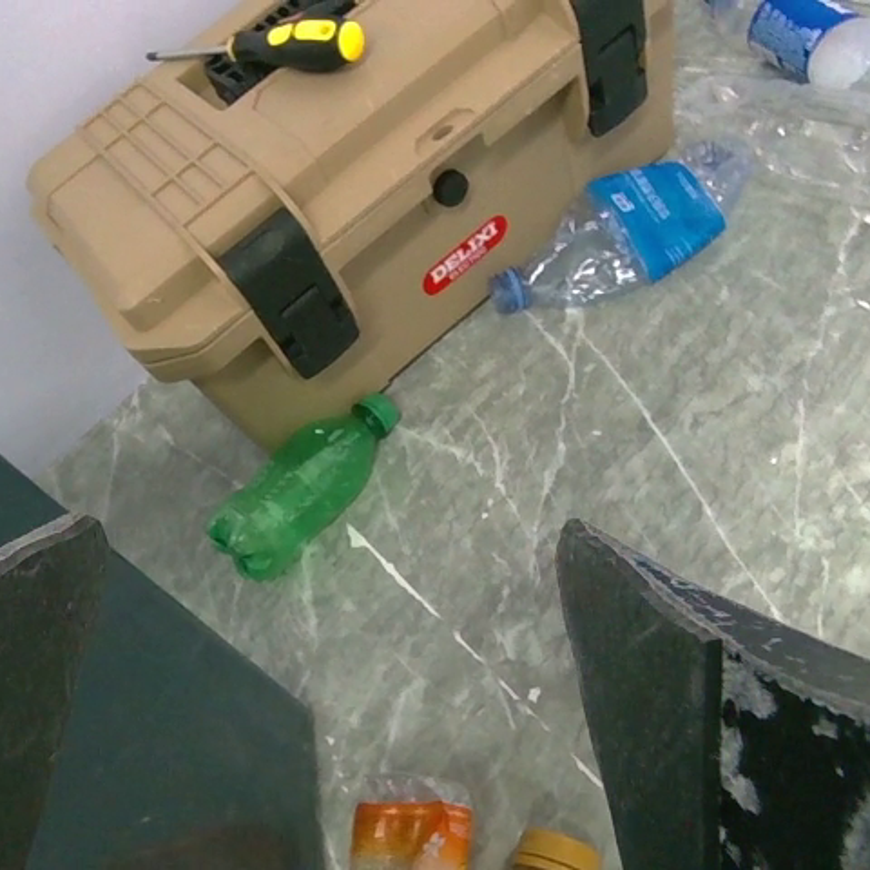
If this photo were mirrored left to right, would the blue-capped bottle at 647,212 end up on the right half?
No
If pixels are streamed from the bottom row upward, does the green cap at 376,408 arrive before the blue-capped bottle at 647,212?
Yes
To push the green cap at 376,408 away from the blue-capped bottle at 647,212, should I put my hand on the right or left side of the green cap at 376,408, as seen from the camera?
Right
